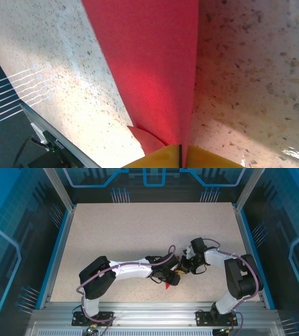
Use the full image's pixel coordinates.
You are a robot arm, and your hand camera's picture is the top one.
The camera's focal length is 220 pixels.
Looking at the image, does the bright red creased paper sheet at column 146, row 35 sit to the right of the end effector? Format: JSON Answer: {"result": false}
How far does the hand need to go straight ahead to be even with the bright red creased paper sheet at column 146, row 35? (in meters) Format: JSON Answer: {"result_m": 0.035}
